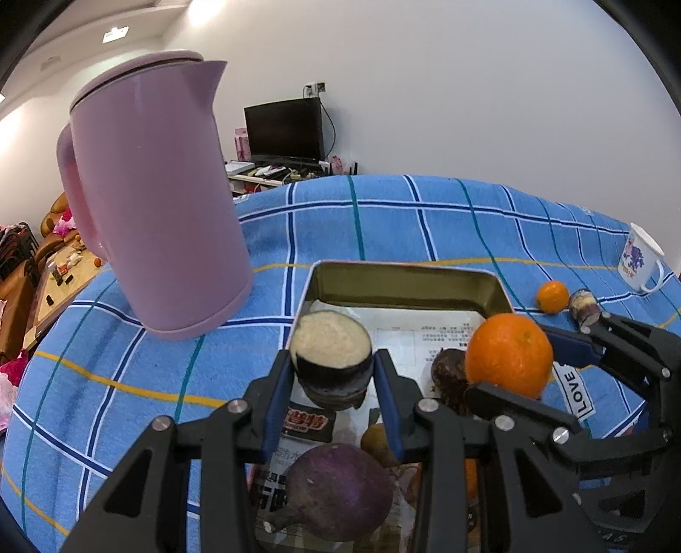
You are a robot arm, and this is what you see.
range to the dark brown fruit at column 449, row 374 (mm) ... 141
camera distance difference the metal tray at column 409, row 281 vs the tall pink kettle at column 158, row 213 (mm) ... 61
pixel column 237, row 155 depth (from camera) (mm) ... 2127
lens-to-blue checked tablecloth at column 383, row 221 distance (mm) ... 285
